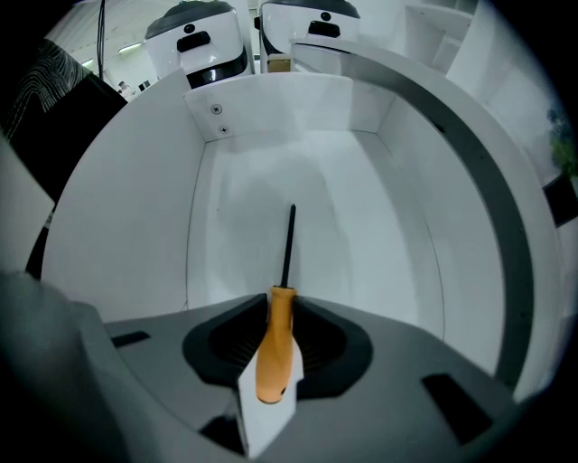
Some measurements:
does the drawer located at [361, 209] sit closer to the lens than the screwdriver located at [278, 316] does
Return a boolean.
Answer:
false
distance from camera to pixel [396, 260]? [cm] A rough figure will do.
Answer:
12 cm
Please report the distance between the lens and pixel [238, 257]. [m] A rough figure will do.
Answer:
0.13 m
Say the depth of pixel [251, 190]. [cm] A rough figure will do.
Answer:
15 cm
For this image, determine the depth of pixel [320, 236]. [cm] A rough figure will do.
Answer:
13 cm
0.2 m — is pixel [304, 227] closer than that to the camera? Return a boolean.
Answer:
true
